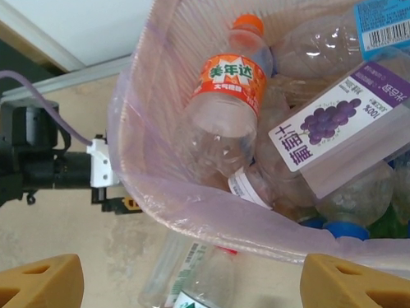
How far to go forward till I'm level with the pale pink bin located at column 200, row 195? About 3.2 in.
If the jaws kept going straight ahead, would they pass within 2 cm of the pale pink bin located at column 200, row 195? No.
